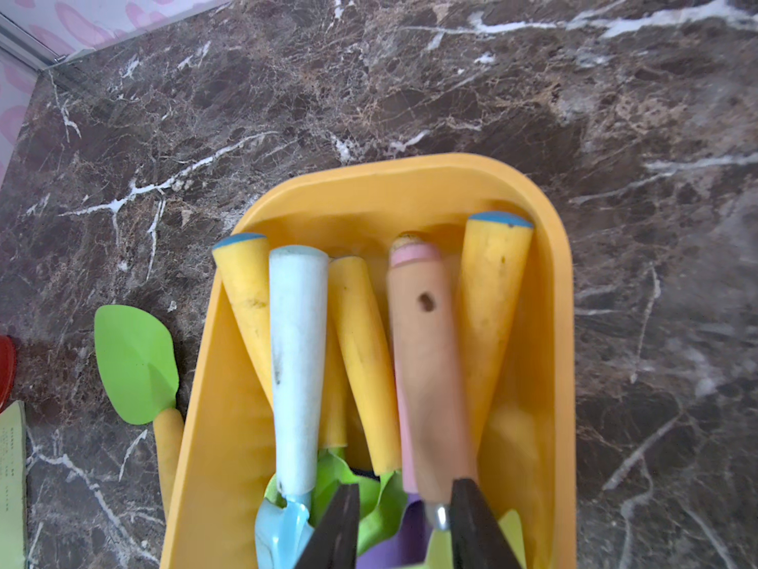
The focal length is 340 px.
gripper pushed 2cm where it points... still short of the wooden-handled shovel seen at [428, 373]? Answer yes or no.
Yes

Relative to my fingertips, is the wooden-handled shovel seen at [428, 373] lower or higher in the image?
Higher

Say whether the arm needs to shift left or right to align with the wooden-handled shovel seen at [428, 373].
Right

